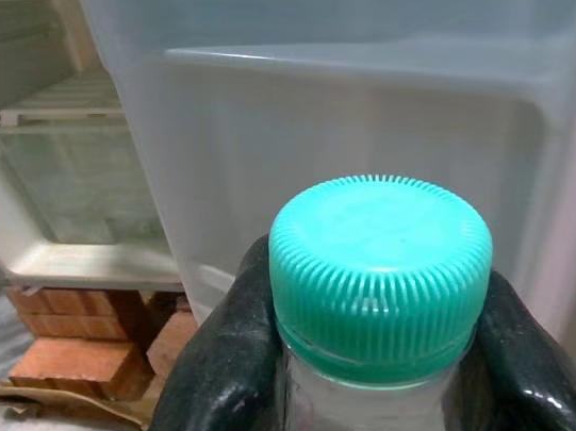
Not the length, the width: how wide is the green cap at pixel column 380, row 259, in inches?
The green cap at pixel column 380, row 259: about 1.3 inches.
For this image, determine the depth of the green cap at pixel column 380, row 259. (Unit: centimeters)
It's roughly 6.0 centimeters from the lens.
